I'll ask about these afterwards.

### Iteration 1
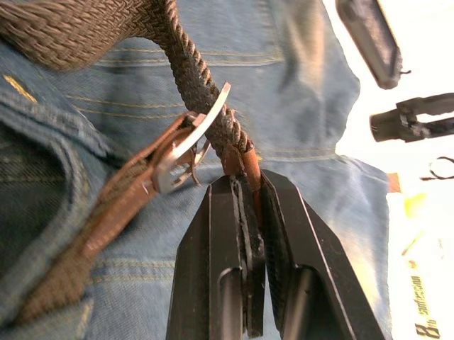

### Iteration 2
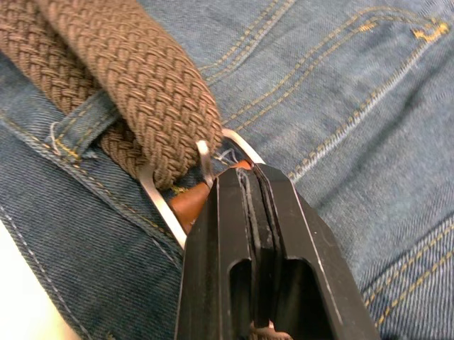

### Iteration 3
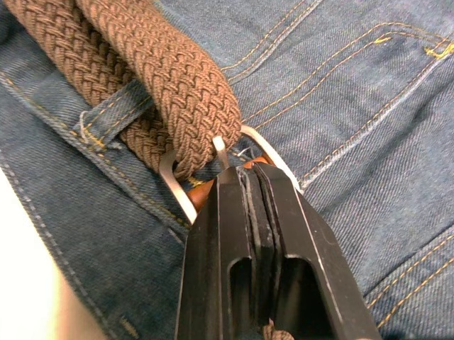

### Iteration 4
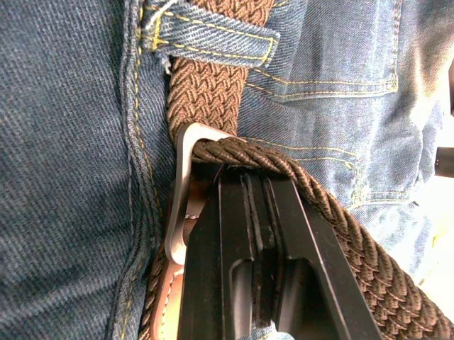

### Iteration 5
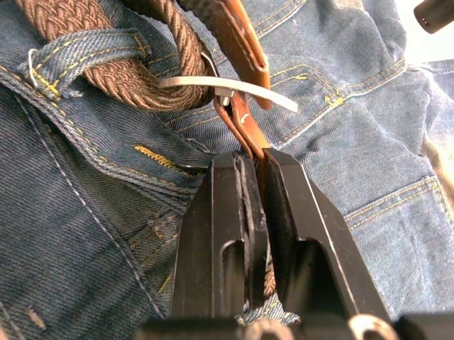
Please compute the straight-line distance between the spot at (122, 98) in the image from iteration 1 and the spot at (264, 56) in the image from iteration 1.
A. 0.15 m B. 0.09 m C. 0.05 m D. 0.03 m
A. 0.15 m
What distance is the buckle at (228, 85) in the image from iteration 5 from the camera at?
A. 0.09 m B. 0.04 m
A. 0.09 m
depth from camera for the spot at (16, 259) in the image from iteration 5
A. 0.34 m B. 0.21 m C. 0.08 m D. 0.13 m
C. 0.08 m
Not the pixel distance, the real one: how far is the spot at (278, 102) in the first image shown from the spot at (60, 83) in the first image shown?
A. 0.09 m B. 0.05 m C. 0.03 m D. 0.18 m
D. 0.18 m
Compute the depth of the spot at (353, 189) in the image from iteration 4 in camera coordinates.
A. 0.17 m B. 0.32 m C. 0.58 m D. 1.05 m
A. 0.17 m
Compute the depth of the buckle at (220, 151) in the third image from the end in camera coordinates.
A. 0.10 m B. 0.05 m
A. 0.10 m
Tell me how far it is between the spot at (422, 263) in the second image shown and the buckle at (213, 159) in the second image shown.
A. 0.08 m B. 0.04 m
A. 0.08 m
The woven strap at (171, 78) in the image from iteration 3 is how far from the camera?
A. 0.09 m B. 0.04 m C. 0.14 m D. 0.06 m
A. 0.09 m
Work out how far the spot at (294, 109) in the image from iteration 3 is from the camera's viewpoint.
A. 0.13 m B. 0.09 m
A. 0.13 m
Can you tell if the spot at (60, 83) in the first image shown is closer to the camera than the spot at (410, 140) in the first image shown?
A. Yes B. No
A. Yes
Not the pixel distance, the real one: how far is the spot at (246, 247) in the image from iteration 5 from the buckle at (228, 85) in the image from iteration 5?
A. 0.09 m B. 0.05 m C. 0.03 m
B. 0.05 m
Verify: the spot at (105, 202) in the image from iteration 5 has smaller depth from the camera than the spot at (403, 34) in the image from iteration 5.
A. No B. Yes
B. Yes
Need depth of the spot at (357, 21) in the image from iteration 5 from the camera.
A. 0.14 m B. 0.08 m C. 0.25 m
C. 0.25 m
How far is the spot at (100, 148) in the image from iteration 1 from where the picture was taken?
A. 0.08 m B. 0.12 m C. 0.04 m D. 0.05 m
B. 0.12 m
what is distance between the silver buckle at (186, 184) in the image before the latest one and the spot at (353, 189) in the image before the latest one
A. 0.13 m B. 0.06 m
A. 0.13 m
